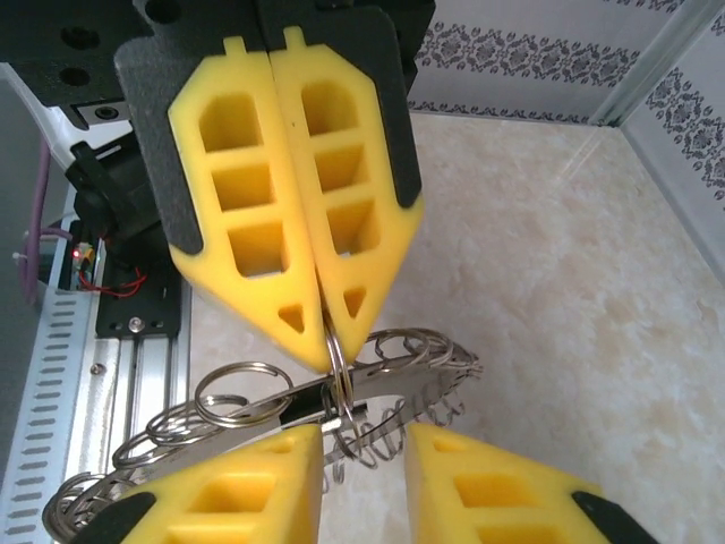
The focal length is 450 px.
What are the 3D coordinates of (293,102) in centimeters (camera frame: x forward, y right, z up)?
(8.4, -1.3, 3.3)

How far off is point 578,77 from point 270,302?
0.852 metres

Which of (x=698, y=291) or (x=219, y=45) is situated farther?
(x=698, y=291)

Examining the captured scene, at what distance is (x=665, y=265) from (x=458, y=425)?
0.412 metres

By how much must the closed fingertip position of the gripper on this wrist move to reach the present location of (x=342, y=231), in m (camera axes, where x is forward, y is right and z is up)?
(0.008, -0.005, 0.046)

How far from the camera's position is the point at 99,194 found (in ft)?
1.092

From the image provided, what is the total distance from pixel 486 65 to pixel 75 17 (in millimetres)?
732

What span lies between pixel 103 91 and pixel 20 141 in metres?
0.507

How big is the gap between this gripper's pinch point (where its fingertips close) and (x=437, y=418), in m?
0.355

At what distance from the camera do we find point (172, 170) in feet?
0.264

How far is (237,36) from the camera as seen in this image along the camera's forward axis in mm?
82

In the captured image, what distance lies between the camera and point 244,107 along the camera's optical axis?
0.277 ft

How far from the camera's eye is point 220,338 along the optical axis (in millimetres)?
426

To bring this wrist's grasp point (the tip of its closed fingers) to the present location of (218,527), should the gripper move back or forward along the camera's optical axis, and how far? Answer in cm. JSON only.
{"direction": "back", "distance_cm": 3.5}

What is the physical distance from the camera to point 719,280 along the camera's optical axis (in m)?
0.631

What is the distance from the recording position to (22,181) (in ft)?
1.529

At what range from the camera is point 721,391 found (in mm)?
524

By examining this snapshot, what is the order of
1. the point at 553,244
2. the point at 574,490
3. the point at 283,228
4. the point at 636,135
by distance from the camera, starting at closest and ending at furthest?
the point at 574,490 < the point at 283,228 < the point at 553,244 < the point at 636,135

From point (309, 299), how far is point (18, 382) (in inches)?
15.80

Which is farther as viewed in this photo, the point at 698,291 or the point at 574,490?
the point at 698,291

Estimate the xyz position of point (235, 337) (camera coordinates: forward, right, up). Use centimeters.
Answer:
(42.9, -12.3, -5.8)

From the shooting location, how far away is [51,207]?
1.512 feet

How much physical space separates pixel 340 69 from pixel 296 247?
36mm

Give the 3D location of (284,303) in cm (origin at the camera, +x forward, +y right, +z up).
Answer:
(8.8, -1.5, -0.5)

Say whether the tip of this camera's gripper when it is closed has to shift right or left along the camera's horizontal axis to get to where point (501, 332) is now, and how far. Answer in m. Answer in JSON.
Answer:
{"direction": "right", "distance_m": 0.155}

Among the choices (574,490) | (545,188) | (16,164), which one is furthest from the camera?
(545,188)
